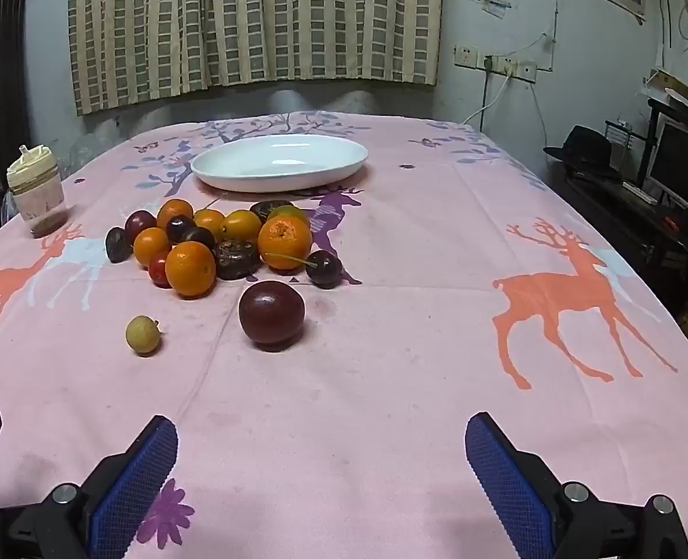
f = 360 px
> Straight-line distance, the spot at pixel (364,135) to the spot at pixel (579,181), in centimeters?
Best guess: 90.7 centimeters.
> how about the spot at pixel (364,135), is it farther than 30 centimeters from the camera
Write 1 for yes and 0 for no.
1
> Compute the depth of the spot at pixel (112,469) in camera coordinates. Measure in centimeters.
Its depth is about 6.7 centimeters.
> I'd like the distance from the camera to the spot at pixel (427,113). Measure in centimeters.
I'd say 124.0 centimeters.
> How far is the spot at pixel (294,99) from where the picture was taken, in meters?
It's about 1.217 meters away.
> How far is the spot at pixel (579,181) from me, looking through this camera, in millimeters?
Approximately 1089 millimeters.
